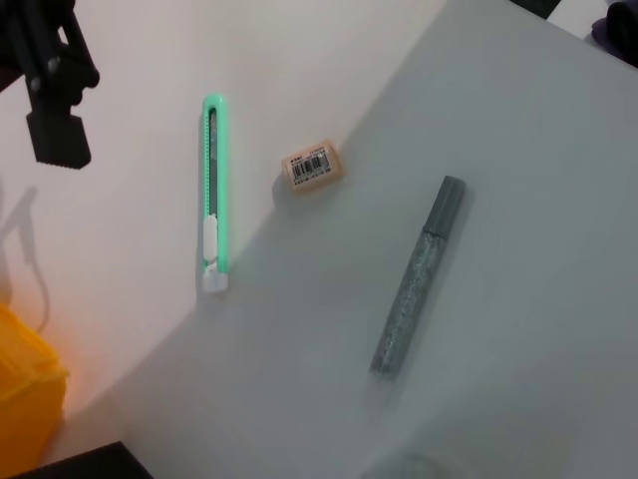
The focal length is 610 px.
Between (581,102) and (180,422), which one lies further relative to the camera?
(180,422)

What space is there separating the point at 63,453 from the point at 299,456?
0.173m

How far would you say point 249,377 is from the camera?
37.1 cm

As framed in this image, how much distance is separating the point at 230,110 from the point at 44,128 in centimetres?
16.0

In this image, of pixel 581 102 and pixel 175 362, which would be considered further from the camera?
pixel 175 362

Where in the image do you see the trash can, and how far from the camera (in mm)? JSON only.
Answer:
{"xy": [20, 409], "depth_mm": 360}

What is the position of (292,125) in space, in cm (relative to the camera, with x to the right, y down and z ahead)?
(-1.2, -7.3, 37.8)

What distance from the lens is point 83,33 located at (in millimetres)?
446

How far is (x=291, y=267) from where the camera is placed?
0.368m

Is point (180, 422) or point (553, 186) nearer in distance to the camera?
point (553, 186)

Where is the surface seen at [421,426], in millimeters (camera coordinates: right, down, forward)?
(59, 100, 330)

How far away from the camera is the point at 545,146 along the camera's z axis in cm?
32.2

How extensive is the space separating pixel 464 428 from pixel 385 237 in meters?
0.111

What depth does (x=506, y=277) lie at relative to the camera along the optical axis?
322mm

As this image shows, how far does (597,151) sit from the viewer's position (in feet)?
1.026

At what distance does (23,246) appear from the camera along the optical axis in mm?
447

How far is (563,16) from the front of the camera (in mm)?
830

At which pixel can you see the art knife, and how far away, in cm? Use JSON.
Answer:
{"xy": [213, 195], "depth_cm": 38.6}

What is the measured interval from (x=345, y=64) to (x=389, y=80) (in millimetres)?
30
